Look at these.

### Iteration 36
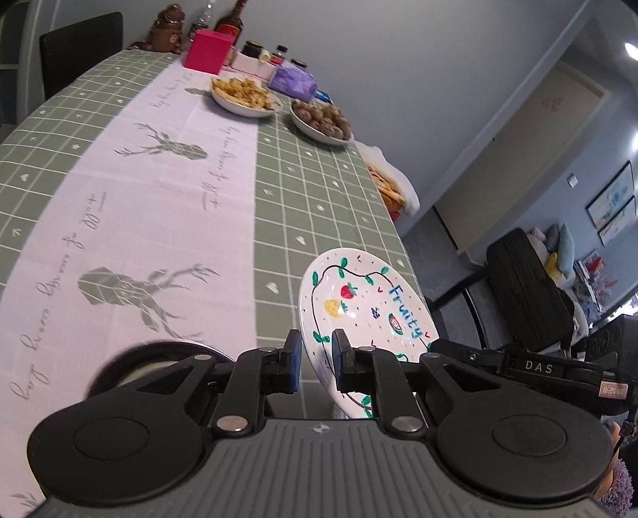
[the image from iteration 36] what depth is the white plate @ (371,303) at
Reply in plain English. Estimated at 21.3cm.
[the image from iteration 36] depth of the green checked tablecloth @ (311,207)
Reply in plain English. Estimated at 50.6cm.

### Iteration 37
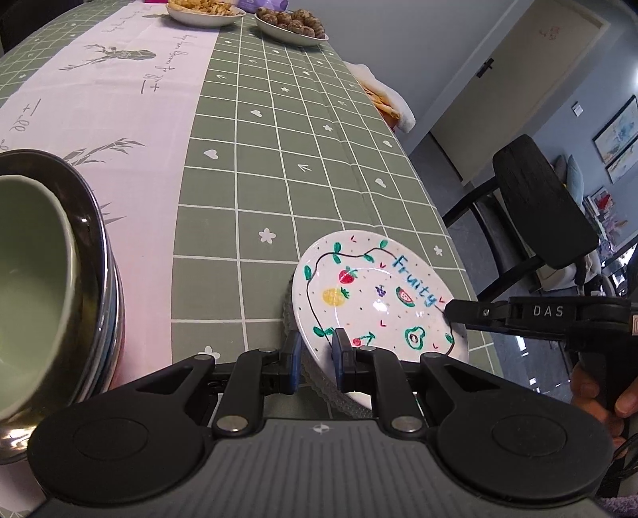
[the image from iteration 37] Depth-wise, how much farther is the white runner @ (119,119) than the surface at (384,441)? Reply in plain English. Around 17.5cm deeper.
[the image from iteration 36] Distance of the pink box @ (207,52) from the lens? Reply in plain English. I'd say 64.4cm.
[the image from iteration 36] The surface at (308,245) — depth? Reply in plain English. The camera is 44.3cm from the surface at (308,245).
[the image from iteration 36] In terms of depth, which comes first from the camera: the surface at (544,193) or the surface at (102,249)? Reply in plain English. Going with the surface at (102,249).
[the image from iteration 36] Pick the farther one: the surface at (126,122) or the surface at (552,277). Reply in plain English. The surface at (552,277) is more distant.
